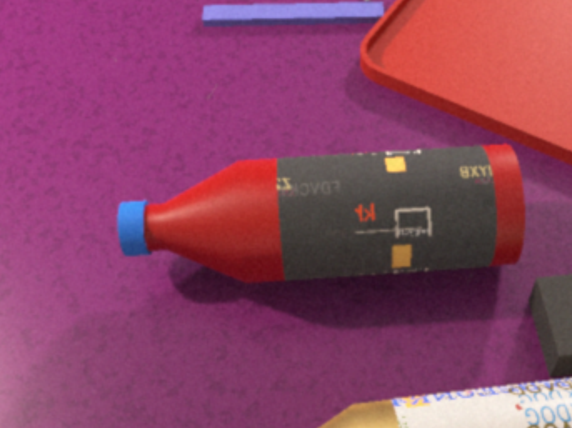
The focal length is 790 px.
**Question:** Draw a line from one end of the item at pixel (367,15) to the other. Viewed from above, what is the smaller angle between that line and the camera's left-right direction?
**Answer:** Approx. 1°

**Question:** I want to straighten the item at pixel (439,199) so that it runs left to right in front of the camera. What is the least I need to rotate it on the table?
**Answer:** Approx. 2°

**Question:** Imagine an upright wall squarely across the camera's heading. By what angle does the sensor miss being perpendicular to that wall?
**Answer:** Approx. 36°

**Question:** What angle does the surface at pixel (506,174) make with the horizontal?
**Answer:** Approx. 7°

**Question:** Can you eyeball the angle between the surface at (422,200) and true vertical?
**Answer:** Approx. 63°

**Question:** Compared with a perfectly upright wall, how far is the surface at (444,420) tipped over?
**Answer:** Approx. 72°

